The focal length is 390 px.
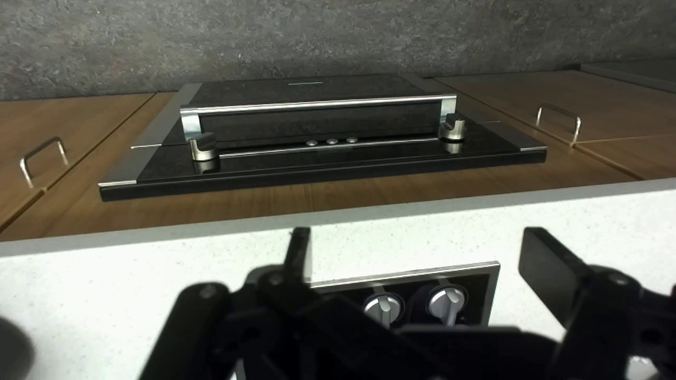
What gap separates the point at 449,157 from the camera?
51.5cm

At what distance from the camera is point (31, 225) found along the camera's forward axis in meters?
0.436

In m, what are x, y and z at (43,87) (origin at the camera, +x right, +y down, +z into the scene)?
(-0.829, -0.289, 1.086)

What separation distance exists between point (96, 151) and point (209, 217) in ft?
1.140

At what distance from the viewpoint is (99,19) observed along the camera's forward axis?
1026mm

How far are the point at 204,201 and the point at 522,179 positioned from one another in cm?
39.4

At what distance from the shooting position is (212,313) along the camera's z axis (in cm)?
9.9

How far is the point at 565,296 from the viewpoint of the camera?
12.8 centimetres

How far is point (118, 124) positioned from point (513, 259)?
0.765 metres

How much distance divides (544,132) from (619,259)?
26.3cm

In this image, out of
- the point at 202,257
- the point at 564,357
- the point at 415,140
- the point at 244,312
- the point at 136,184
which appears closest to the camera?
the point at 564,357

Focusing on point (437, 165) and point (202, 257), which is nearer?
point (202, 257)

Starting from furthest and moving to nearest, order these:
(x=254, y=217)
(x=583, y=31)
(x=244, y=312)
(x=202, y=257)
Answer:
1. (x=583, y=31)
2. (x=254, y=217)
3. (x=202, y=257)
4. (x=244, y=312)

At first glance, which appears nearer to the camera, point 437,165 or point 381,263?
point 381,263

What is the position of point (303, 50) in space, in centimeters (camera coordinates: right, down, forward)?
(-10.1, -39.7, 110.0)

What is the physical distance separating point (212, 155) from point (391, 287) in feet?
1.019

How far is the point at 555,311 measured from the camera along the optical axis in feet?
0.440

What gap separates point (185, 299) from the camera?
4.14 inches

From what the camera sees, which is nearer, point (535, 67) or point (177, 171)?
point (177, 171)

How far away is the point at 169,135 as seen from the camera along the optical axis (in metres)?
0.634

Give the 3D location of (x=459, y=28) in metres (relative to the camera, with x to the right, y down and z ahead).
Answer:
(0.346, -0.466, 1.111)

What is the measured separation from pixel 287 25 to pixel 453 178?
778 mm

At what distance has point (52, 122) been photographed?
805 mm
